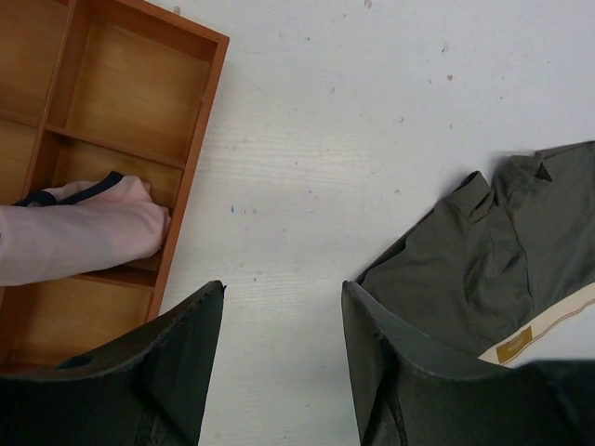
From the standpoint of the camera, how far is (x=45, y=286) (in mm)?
253

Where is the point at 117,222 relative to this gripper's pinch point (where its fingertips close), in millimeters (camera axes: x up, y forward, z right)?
(27, 73, -106)

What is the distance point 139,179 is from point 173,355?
0.193m

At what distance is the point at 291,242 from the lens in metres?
0.319

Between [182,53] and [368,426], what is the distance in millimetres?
273

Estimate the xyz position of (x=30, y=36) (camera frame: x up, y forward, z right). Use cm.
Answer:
(12.4, 23.5, -17.9)

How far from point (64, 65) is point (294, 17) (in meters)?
0.173

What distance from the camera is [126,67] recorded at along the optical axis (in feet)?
0.845

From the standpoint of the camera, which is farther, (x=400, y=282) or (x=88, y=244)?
(x=400, y=282)

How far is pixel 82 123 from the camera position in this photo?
0.829 feet

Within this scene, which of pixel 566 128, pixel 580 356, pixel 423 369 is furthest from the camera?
pixel 580 356

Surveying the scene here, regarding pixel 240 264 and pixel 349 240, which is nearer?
pixel 240 264

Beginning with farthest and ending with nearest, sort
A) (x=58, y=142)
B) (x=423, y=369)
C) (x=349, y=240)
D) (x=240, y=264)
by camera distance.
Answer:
(x=349, y=240) > (x=240, y=264) > (x=58, y=142) > (x=423, y=369)

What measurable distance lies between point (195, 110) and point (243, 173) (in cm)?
6.0

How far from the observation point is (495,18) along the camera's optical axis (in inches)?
14.28

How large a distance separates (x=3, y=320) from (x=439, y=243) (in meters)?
0.364

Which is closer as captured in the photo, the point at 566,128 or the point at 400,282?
the point at 400,282

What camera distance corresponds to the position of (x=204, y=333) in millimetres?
116

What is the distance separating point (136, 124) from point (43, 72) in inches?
2.50

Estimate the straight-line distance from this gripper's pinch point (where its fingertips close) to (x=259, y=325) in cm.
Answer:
18.4

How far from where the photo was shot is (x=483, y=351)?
42.0cm

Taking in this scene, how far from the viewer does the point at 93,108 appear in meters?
0.254

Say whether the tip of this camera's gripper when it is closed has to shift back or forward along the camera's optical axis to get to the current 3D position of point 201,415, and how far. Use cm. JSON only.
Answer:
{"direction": "back", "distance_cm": 3.4}

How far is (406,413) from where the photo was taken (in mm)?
65

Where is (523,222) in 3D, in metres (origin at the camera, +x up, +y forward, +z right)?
(0.004, 0.411, 0.252)

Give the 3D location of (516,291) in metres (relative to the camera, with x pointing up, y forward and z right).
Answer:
(-0.077, 0.421, 0.250)

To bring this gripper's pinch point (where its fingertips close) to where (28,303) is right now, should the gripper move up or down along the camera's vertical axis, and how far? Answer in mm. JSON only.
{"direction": "down", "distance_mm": 30}
